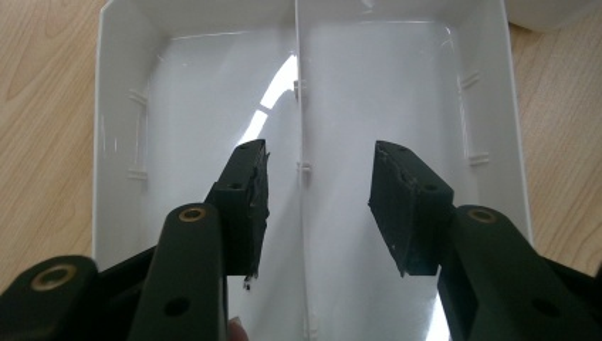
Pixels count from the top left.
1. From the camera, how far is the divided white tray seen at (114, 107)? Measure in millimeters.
around 147 mm
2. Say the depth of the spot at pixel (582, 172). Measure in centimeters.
around 14.6 cm
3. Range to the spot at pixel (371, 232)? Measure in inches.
around 5.8 in
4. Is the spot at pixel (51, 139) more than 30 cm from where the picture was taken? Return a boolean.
false
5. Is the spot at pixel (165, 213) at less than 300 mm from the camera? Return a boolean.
true
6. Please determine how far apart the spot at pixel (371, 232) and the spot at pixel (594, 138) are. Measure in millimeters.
around 116 mm
